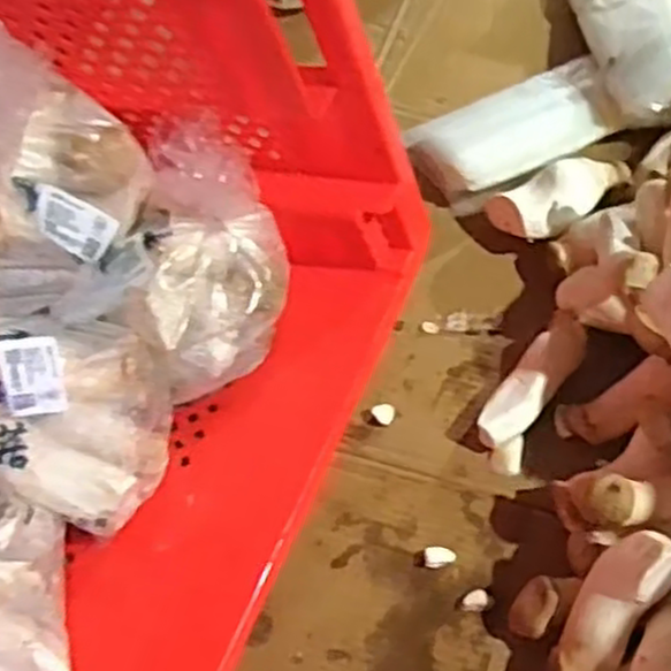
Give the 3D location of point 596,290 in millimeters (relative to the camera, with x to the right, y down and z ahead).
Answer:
(187, -32, 610)

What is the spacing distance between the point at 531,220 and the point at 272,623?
340 millimetres

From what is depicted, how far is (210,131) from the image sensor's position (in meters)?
0.573

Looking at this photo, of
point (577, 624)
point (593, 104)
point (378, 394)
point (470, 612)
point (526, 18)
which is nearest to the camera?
point (577, 624)

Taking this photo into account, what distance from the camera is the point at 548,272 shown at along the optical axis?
0.653 m

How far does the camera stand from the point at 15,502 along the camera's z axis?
0.533 meters

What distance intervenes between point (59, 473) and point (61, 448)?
1.5cm

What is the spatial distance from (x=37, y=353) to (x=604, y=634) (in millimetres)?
364

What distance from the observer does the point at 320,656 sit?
0.551m

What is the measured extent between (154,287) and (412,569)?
240 millimetres

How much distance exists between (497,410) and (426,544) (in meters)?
0.103

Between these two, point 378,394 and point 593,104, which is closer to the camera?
point 378,394

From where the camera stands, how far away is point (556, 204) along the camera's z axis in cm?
65.7

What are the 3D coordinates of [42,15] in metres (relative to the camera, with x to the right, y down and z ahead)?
(-0.162, -0.181, 0.562)

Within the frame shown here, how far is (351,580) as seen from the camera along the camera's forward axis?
57.1cm

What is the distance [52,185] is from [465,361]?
11.42 inches

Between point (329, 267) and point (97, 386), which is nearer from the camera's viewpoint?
point (97, 386)

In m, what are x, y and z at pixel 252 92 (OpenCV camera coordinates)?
(-0.044, -0.138, 0.539)

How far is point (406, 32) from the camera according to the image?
31.60 inches

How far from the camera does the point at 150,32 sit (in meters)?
0.542

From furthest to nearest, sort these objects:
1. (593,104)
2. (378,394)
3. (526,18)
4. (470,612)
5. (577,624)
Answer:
(526,18) > (593,104) > (378,394) > (470,612) > (577,624)

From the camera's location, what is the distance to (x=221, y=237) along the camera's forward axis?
23.23 inches

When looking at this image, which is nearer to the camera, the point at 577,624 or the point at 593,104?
the point at 577,624
